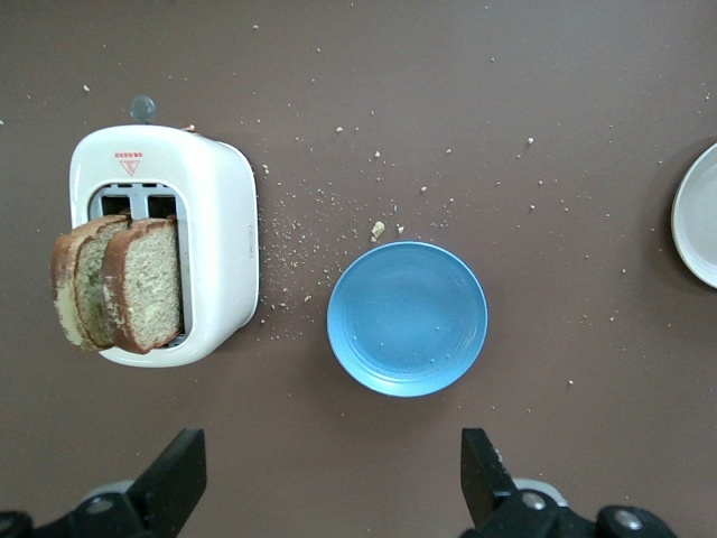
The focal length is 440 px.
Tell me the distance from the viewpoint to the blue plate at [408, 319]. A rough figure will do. Somewhere near 55 centimeters.
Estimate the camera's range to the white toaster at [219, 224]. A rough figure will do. Close to 40 centimeters.
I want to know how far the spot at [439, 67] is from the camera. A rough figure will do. 51 centimeters.
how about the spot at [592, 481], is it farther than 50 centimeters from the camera Yes.
